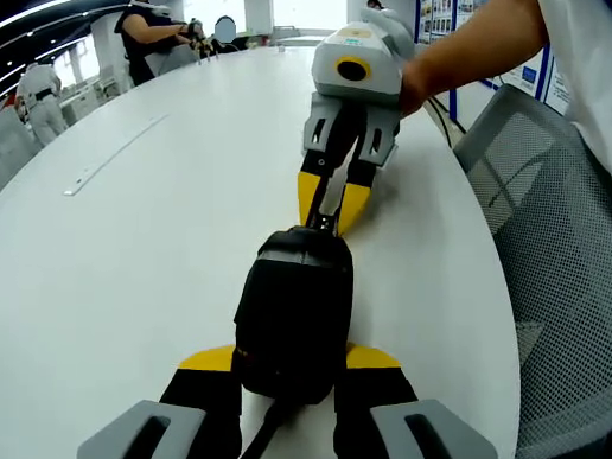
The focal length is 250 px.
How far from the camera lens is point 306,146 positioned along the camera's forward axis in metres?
0.215

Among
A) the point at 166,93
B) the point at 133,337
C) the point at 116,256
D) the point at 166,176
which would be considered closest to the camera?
the point at 133,337

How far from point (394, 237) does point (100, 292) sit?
28.0 cm

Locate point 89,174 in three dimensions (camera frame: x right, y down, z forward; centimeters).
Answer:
(-38.4, -9.9, 31.4)

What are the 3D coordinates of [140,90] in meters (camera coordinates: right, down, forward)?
(-0.712, -0.608, 0.789)

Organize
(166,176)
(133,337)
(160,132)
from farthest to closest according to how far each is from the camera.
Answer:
(160,132), (166,176), (133,337)

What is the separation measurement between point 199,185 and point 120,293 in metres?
0.154

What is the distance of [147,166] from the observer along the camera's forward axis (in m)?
0.313

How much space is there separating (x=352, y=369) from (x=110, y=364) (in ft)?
0.584

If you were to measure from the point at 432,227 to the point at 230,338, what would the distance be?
8.22 inches

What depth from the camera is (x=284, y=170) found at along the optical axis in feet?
0.963

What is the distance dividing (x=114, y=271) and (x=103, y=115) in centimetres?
79.9

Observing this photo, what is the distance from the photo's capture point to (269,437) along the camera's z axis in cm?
10.7

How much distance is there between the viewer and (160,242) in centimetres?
21.3

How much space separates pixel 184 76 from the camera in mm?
856

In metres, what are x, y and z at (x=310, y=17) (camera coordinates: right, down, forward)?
(0.127, -4.407, 3.818)

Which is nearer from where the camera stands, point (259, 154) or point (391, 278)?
point (391, 278)

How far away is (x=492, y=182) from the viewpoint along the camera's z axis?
27.6 cm

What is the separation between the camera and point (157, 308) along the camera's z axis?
0.542 feet

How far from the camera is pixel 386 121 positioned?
206 millimetres

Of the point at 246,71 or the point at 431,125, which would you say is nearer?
the point at 431,125

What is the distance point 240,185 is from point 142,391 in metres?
0.226

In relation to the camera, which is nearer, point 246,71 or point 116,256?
point 116,256
